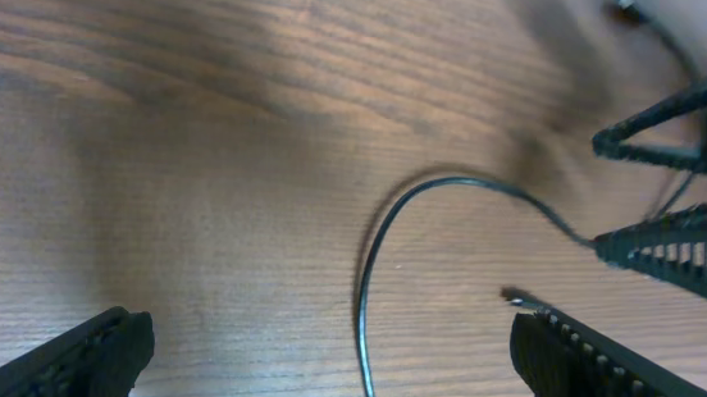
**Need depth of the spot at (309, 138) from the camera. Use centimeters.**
23.7cm, roughly.

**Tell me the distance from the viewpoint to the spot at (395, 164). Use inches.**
Roughly 10.2in from the viewpoint.

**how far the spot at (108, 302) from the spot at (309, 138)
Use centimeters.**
Just about 13.0cm.

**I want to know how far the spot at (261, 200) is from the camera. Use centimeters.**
The camera is 22.1cm from the spot at (261, 200).

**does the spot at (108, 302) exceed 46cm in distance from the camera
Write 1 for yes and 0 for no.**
0

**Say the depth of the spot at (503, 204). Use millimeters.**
The camera is 290mm from the spot at (503, 204).

